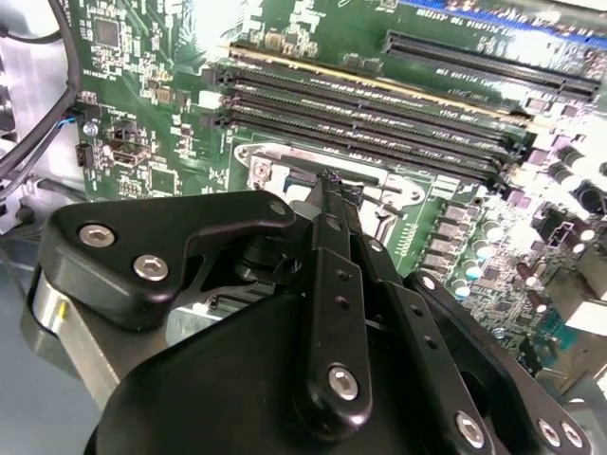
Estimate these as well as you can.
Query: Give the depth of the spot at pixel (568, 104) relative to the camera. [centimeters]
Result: Around 16.5 centimeters.
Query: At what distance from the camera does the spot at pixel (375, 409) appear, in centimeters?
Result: The depth is 6.9 centimeters.
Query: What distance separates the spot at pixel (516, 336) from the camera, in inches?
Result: About 9.3 inches from the camera.
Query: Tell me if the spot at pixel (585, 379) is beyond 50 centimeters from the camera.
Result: no
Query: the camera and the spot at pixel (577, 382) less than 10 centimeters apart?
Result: no
